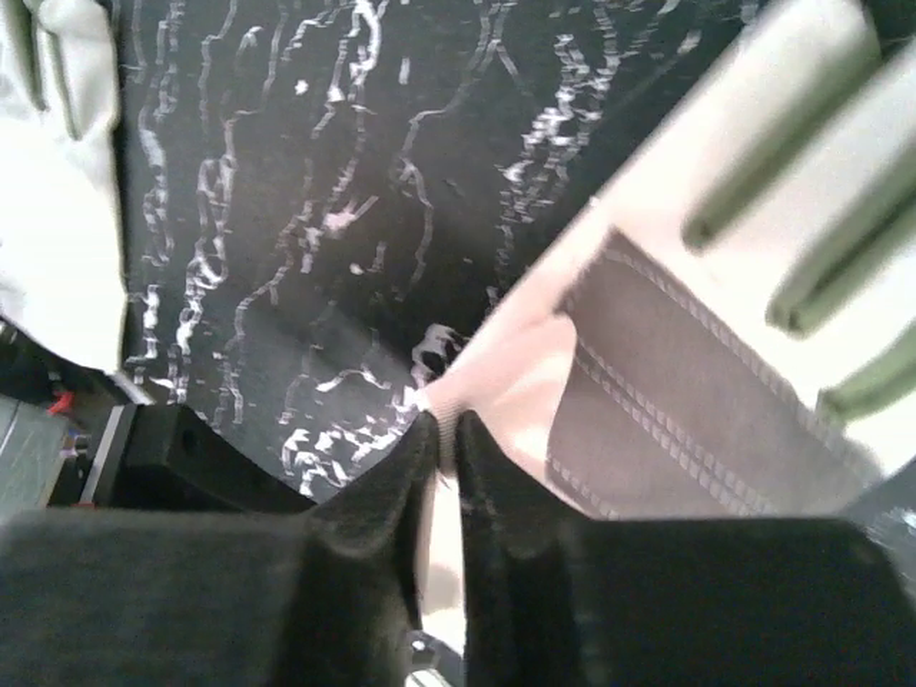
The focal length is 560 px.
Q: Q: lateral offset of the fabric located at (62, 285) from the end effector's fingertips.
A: Left by 0.280 metres.
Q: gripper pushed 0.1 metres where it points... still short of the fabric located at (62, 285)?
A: Yes.
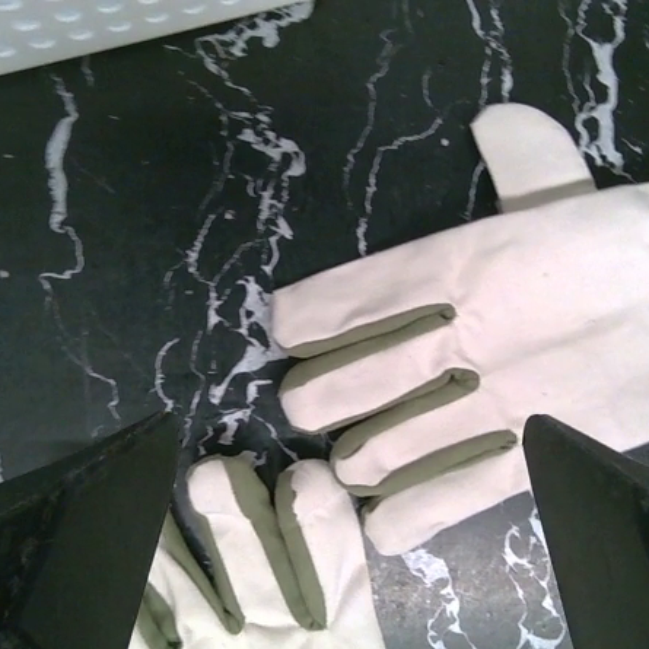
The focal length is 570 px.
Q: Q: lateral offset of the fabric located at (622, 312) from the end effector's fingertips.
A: Right by 0.130 metres.
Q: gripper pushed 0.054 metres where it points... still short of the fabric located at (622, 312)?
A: Yes.
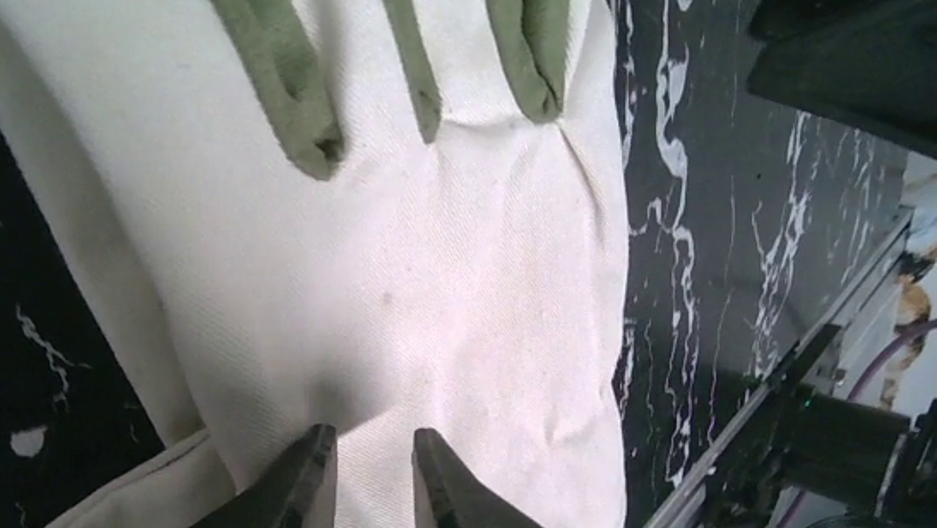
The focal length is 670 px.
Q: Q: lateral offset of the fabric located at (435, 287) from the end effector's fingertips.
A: Right by 0.015 metres.
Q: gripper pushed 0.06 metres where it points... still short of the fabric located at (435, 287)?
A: No.
